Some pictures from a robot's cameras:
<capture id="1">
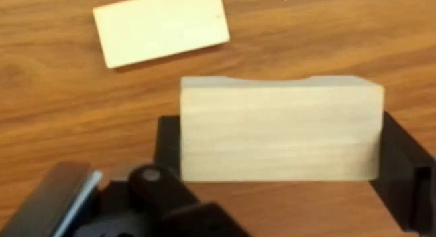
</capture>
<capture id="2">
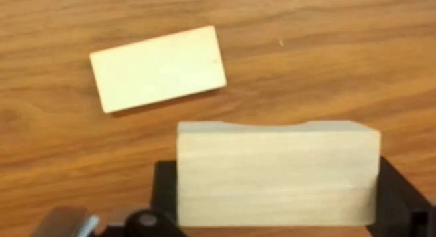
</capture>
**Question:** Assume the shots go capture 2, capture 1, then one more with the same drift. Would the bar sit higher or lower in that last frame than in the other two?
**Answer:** Higher.

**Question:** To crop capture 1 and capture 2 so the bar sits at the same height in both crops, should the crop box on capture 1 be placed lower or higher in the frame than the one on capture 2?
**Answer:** Higher.

